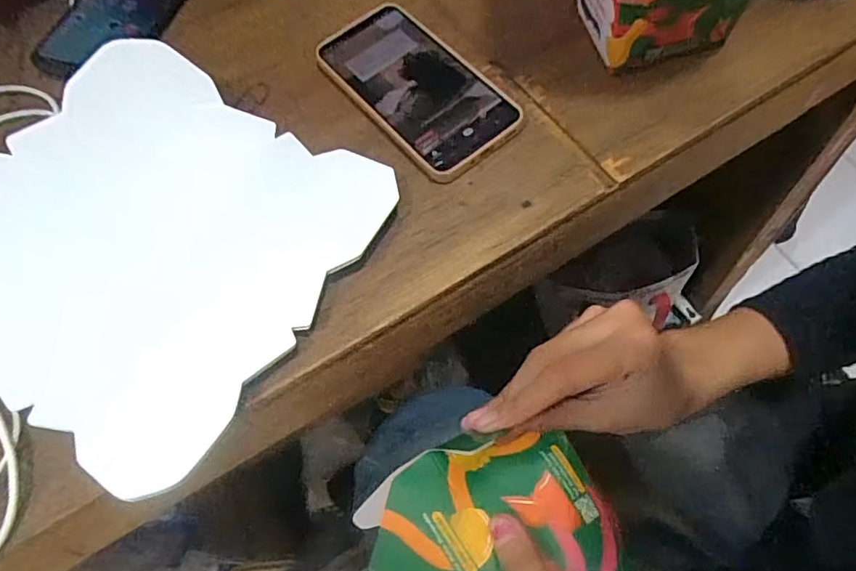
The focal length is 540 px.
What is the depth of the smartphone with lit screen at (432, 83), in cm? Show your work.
Edges: (356, 21), (486, 152)
True size ≈ 13.6 cm
Apparent size = √((486 - 356)² + (152 - 21)²) = 185 px
Depth = focal length × true size / apparent size = 540 × 13.6 / 185 = 39.7 cm
